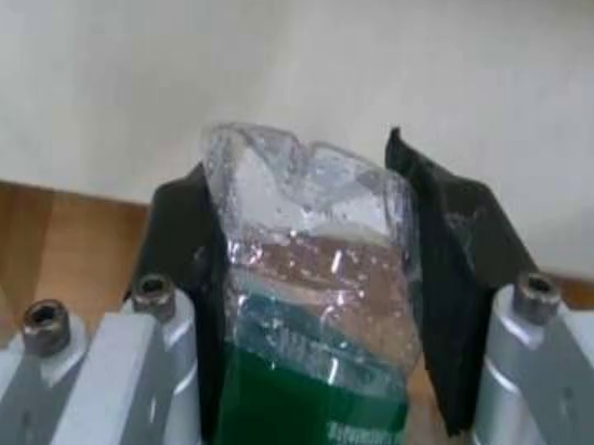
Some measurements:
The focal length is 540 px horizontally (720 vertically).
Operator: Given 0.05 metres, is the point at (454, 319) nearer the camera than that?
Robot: no
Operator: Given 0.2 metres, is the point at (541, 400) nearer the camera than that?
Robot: yes
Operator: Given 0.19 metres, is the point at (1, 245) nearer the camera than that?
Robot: no
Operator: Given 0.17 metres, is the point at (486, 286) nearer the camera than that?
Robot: yes
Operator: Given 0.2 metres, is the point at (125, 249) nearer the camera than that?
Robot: no
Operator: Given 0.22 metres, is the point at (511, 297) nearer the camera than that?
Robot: yes
